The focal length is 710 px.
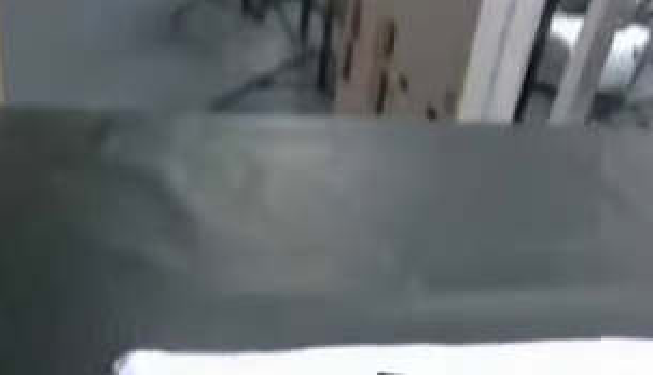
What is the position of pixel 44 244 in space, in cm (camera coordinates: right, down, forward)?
(-13.6, 2.7, 32.5)

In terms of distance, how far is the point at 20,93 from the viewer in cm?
231.9

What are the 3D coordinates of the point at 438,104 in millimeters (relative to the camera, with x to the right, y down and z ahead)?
(204, -154, 1388)

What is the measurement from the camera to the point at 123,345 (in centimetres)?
27.7

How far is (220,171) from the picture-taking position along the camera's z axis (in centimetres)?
40.9

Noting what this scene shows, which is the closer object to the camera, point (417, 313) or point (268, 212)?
point (417, 313)

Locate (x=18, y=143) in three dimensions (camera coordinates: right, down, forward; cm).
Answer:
(-18.4, -2.7, 40.2)

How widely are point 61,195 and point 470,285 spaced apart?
21.4 cm

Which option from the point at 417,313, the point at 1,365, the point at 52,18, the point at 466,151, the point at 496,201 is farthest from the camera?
the point at 52,18

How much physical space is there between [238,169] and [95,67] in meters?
2.36

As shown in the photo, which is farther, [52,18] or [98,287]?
[52,18]

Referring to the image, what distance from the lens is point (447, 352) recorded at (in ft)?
0.98

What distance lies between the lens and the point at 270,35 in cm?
311.5

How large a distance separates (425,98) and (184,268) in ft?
3.81

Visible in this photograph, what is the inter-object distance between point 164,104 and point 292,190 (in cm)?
208.9

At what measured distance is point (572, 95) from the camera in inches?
62.00

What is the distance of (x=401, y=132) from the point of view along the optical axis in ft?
1.60

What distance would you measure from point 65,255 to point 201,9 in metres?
3.18

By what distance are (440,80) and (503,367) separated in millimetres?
1123

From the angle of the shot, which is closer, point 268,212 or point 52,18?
point 268,212

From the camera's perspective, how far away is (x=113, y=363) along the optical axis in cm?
26.7

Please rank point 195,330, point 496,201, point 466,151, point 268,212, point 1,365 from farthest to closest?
point 466,151
point 496,201
point 268,212
point 195,330
point 1,365

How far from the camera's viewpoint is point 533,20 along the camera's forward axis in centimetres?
126.5
